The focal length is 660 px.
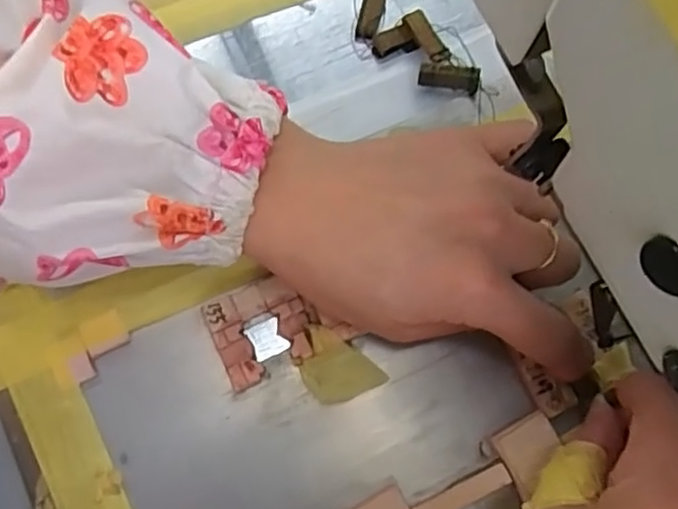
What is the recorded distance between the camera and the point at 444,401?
25.6cm

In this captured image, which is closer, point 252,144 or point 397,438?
point 252,144

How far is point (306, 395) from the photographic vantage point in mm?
250

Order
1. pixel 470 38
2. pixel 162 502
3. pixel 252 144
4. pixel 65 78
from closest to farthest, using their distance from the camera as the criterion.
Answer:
pixel 65 78
pixel 252 144
pixel 162 502
pixel 470 38

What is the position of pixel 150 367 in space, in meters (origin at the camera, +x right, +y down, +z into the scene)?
(-0.073, 0.044, 0.252)

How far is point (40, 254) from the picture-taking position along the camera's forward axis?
202 mm

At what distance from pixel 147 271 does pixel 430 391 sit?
12.1 centimetres

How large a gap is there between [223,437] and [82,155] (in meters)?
0.116

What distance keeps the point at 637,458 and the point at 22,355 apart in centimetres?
21.5

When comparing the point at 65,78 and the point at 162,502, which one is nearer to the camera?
the point at 65,78

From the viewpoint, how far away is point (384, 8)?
0.302 meters

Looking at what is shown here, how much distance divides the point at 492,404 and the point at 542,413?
0.061ft

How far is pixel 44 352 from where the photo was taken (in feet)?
0.809

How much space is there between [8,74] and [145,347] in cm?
11.0

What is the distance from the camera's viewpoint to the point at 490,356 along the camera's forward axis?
0.868 ft

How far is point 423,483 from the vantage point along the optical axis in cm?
24.4

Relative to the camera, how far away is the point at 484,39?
30.3 centimetres

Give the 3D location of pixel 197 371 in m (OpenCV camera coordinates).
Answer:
(-0.055, 0.046, 0.252)

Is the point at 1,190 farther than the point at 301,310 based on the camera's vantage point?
No

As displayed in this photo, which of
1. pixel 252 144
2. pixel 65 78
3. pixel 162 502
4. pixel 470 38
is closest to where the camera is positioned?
pixel 65 78

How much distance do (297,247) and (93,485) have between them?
0.117 m

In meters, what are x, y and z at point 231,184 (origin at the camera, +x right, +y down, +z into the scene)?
(-0.034, -0.022, 0.208)

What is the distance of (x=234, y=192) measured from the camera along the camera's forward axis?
0.685 feet
